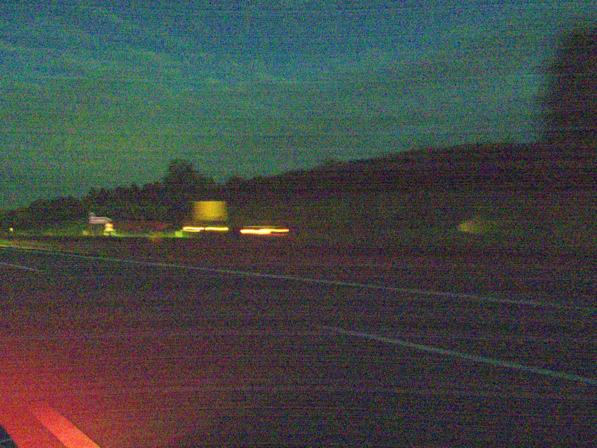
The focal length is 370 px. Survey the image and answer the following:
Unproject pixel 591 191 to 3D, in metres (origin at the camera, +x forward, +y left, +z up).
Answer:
(29.40, -21.70, 2.34)

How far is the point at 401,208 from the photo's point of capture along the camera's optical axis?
3681cm

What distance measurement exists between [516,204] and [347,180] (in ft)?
62.8

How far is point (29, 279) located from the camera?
10.8 meters

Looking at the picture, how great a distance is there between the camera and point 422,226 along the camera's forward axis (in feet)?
108

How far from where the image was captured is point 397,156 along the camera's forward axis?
41631mm

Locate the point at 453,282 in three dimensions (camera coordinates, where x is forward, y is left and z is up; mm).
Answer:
(8967, -3588, -1322)

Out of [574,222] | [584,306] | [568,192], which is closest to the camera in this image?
[584,306]

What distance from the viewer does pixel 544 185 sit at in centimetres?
3214

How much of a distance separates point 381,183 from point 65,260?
118 ft

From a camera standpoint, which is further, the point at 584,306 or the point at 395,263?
the point at 395,263

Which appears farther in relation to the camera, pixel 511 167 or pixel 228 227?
pixel 511 167

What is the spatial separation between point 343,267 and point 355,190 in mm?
34021

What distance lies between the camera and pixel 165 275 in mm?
11229

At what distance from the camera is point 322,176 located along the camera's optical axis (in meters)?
47.2

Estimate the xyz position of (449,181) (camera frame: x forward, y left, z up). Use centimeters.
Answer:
(3880, -1516, 417)

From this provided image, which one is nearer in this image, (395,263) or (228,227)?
(395,263)

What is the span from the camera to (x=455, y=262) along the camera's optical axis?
9.07m

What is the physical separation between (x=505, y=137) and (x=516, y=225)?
13059 mm

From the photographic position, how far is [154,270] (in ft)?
42.1

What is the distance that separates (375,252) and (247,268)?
4.72 metres

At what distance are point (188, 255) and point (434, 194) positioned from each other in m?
28.2

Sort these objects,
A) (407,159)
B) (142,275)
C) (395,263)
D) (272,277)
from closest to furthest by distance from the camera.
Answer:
(395,263)
(272,277)
(142,275)
(407,159)
